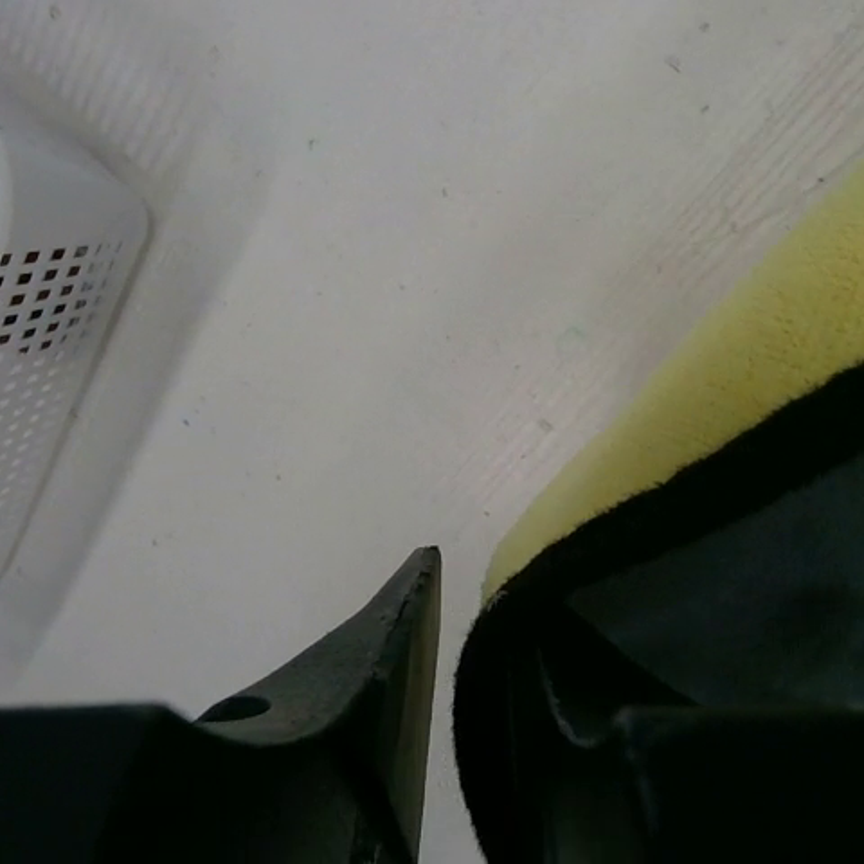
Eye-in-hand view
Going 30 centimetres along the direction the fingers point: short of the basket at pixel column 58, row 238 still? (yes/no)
no
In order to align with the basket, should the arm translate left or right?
left
